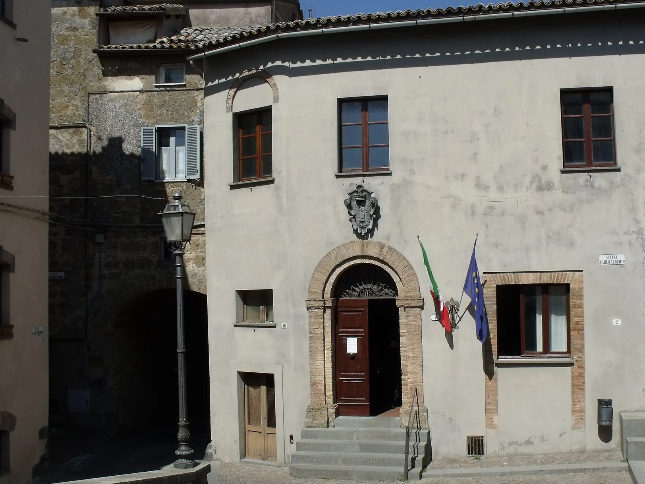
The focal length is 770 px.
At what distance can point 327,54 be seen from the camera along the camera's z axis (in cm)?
1510

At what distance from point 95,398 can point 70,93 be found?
309 inches

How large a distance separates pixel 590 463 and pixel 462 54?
7.74 metres

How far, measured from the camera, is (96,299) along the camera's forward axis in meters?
19.7

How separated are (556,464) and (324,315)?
503 cm

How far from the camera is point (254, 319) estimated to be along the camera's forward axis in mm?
16148

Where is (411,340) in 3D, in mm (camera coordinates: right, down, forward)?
(1689, 1866, 14526)

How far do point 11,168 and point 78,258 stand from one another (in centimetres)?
408

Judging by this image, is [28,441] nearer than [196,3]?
Yes

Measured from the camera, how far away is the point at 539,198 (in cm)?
1408

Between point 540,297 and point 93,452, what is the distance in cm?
1150

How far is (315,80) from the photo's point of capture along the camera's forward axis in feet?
49.8

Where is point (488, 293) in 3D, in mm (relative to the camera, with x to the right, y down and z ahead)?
(3085, 957, 14203)

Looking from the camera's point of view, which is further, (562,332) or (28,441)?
(28,441)

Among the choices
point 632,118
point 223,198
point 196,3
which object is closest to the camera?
point 632,118

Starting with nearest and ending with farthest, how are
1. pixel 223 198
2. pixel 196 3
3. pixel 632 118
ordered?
1. pixel 632 118
2. pixel 223 198
3. pixel 196 3

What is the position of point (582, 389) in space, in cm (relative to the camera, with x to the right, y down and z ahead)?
(468, 266, 1374)

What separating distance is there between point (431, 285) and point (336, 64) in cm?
471

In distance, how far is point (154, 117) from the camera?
1948 centimetres

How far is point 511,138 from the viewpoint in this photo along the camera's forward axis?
14.2 m

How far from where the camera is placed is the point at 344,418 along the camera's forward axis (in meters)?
15.0

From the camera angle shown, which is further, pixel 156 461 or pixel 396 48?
pixel 156 461

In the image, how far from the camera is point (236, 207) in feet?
52.6
